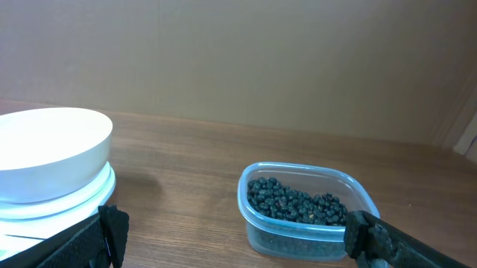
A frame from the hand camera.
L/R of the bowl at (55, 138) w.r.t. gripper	Left
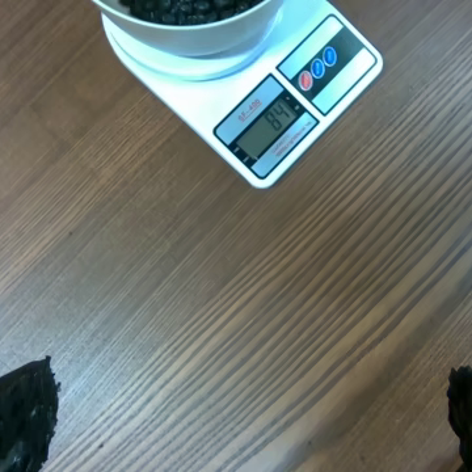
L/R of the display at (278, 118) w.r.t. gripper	Right
